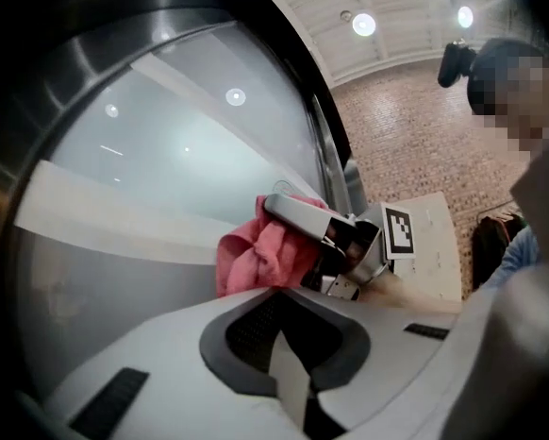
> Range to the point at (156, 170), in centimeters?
11.0 cm
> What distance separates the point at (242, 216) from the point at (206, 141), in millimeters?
117 mm
